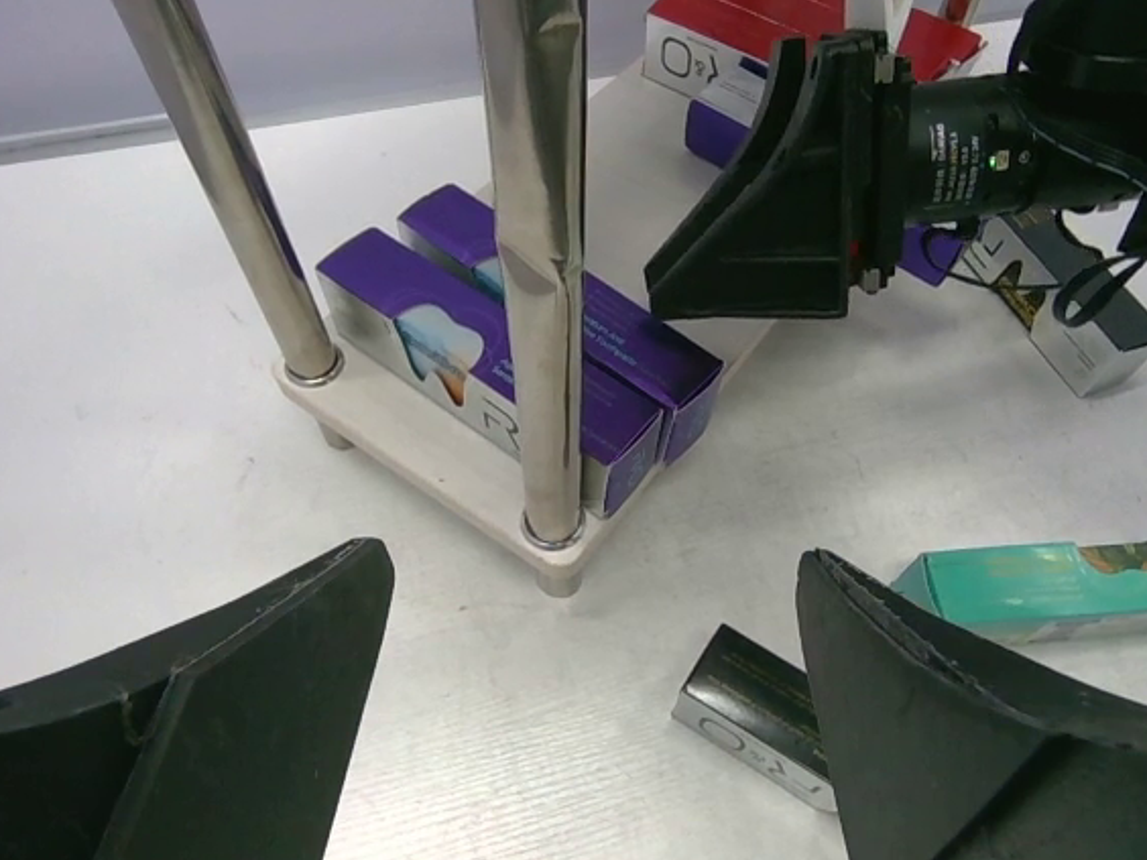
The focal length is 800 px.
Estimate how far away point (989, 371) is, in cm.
52.0
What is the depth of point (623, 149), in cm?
52.1
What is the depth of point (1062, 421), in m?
0.502
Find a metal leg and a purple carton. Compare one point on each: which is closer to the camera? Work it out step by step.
Metal leg: at (159, 15), depth: about 24.5 cm
Purple carton: at (415, 320), depth: about 37.5 cm
Compare the depths: 24.5 < 37.5
Closer: metal leg
